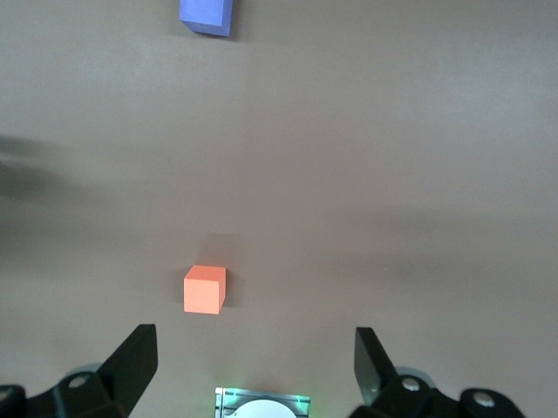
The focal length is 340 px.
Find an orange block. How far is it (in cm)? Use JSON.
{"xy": [205, 289], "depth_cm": 57.0}
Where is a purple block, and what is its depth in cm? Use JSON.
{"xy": [207, 15], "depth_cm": 46.1}
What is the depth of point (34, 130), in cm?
56.5
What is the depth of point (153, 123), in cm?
55.9
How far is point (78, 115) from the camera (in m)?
0.558
